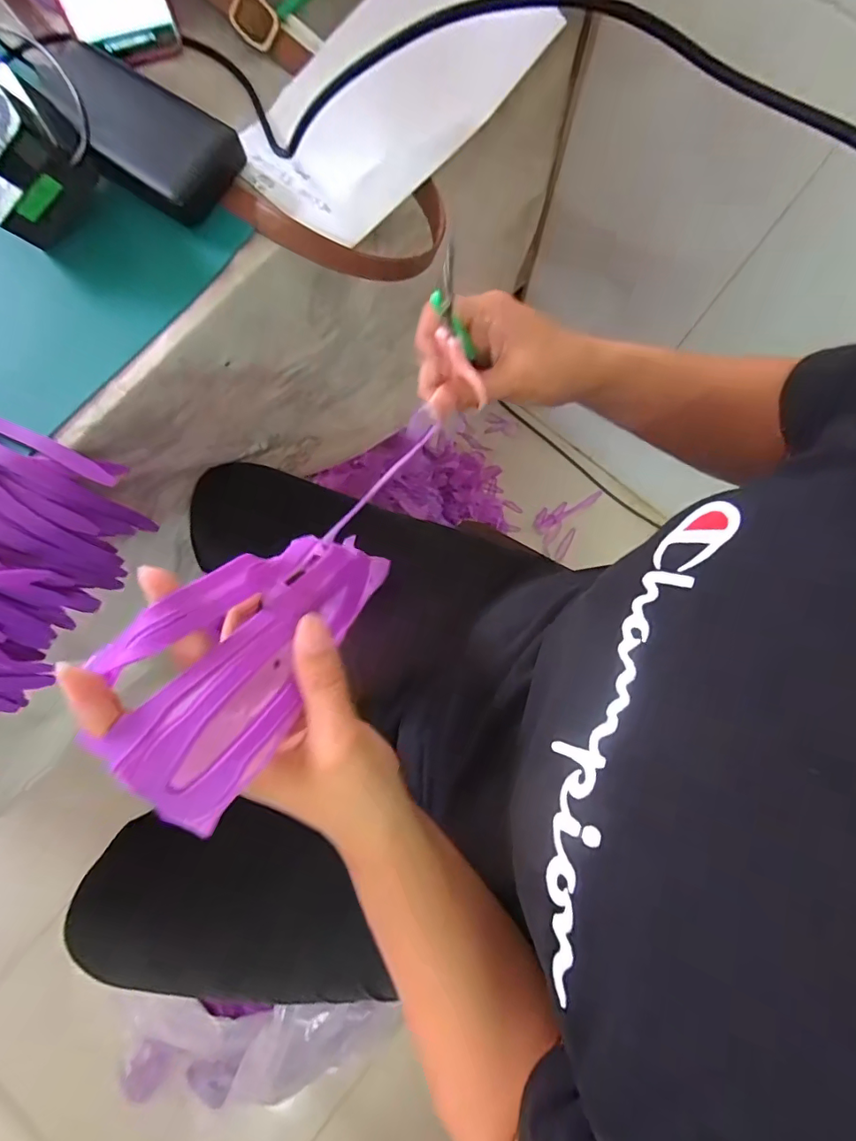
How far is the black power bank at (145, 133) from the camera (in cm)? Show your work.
Opposite edges: (47, 47), (242, 168)
Real span ≈ 16.3 cm
Span in the image = √((242 − 47)² + (168 − 47)²) = 229 px
Focal length ≈ 510 px
Depth = focal length × real span ÷ span in the image = 510 × 16.3 ÷ 229 = 36.3 cm
